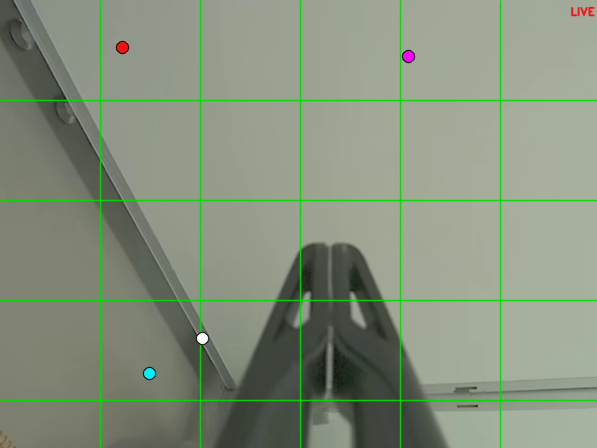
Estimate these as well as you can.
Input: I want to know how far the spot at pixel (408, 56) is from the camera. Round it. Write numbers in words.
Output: fifty-six centimetres
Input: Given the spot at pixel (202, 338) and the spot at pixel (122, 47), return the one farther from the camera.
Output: the spot at pixel (202, 338)
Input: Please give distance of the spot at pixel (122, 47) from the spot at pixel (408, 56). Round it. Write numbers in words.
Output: thirty-two centimetres
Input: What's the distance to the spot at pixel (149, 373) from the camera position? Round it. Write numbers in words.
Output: eighty-five centimetres
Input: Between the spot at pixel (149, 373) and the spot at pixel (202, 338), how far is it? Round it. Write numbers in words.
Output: ten centimetres
